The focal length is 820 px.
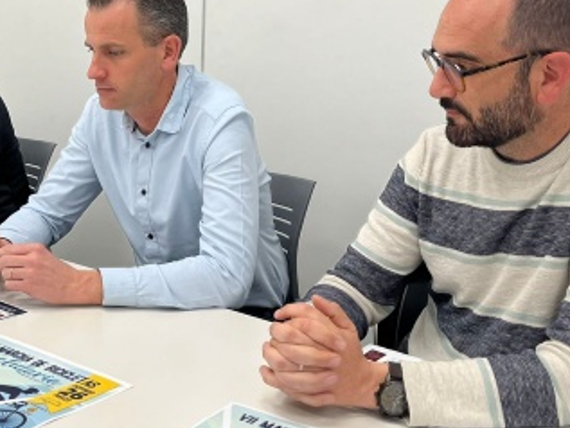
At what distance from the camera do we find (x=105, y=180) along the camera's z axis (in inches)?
84.7

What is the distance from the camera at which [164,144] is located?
79.0 inches

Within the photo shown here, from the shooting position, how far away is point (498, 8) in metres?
1.34

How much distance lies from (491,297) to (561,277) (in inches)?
5.1

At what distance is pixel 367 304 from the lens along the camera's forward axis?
1629mm

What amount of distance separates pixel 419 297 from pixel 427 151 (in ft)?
1.03

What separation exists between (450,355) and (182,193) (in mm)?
775

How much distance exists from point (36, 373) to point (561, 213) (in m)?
0.90

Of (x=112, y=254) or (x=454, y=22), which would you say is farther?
(x=112, y=254)

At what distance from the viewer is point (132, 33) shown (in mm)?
1901

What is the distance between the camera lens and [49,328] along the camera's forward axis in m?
1.50

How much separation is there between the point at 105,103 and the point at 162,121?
0.15 metres

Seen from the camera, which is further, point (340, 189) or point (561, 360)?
point (340, 189)

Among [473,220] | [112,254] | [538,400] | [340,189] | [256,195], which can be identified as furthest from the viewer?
[112,254]

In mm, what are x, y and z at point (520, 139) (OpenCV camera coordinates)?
(396, -128, 1436)

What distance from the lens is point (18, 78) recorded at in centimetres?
380

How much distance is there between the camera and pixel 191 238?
2.10 m

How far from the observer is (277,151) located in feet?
10.0

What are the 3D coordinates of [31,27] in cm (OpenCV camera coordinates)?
(-119, -87, 370)

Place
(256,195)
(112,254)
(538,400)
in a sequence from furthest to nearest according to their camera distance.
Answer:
(112,254) > (256,195) > (538,400)

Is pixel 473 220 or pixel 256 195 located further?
pixel 256 195

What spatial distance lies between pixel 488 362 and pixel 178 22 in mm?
1149

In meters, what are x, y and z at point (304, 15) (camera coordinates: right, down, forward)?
(0.07, -0.70, 2.88)
